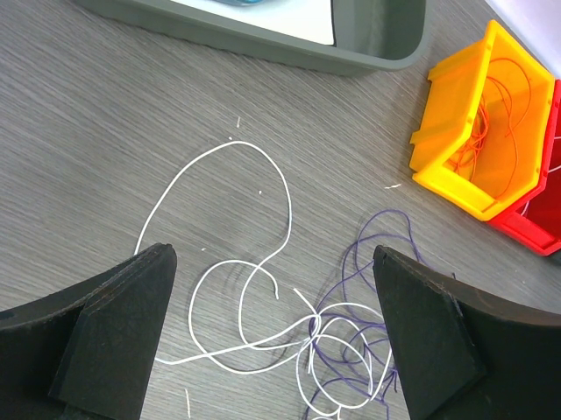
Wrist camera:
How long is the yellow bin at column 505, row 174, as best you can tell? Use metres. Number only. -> 0.190
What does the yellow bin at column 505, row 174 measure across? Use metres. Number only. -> 0.129
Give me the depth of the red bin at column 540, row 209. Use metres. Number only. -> 0.465
